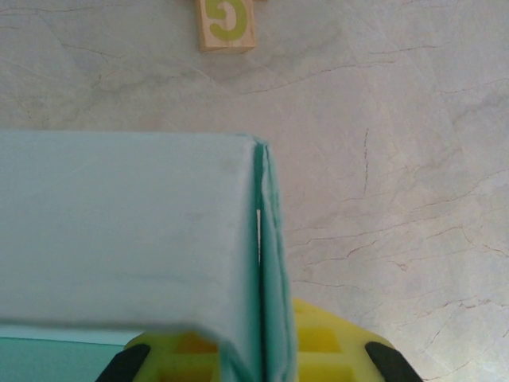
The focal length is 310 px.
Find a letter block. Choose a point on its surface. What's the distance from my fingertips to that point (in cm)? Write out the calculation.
Where the fingertips would meet: at (255, 310), depth: about 9.3 cm
Letter block: at (227, 24), depth: about 16.5 cm
Ahead = object depth - fingertip depth = 16.5 - 9.3 = 7.2 cm
Right of the fingertips: about -1.4 cm
Down from the fingertips: about -12.4 cm
Straight-line distance = sqrt(ahead^2 + right^2 + down^2) = sqrt(7.2^2 + (-1.4)^2 + (-12.4)^2) = 14.4 cm
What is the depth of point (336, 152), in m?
0.212
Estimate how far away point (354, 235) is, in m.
0.225
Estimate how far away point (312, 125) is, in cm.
20.4
